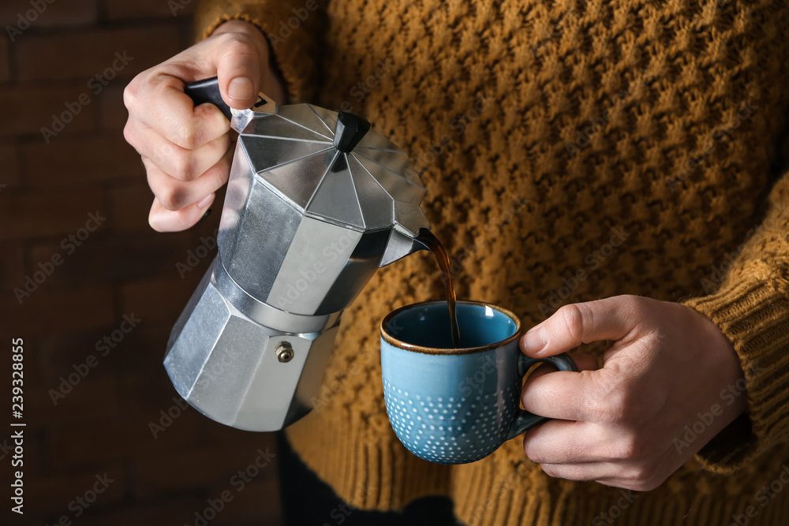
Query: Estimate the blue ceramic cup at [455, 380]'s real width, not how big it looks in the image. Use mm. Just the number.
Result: 91
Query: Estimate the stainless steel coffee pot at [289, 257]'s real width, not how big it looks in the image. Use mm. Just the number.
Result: 86
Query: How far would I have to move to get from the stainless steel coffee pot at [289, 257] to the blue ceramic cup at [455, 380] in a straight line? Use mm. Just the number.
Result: 110
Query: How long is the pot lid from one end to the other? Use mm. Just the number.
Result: 109
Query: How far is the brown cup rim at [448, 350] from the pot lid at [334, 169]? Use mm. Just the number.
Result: 113
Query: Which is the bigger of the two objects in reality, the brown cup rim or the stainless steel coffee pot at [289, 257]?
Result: stainless steel coffee pot
